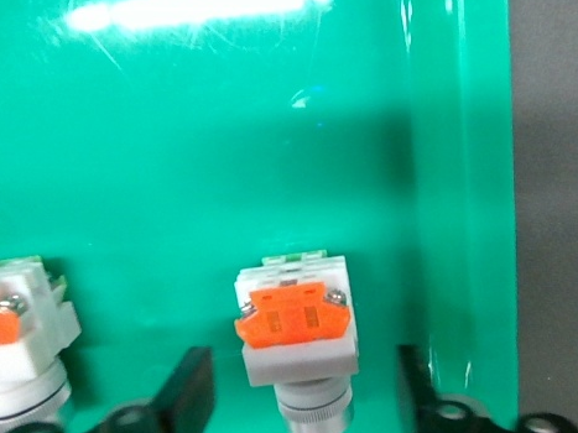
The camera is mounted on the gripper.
**Question:** The spot at pixel column 484, row 205 is how far from the camera? Measure in mm.
**Answer:** 137

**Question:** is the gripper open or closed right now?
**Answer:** it's open

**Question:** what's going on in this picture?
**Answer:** a robot's gripper is over a shiny green tray holding two white parts with orange pieces on them, with a grey surface off to the right.

**Question:** I'd like the distance from the camera to the spot at pixel column 496, row 224. Measure in mm.
**Answer:** 138

**Question:** Less than 260 mm from the camera: is that where the green tray at column 246, row 92 is? (yes/no)
**Answer:** Yes

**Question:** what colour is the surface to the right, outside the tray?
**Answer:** it's dark grey.

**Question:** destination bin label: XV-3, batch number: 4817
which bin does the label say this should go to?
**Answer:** it should go to bin XV-3.

**Question:** What is the true 3D distance from the green tray at column 246, row 92 to the spot at pixel column 36, row 270? Measure in mm.
**Answer:** 96

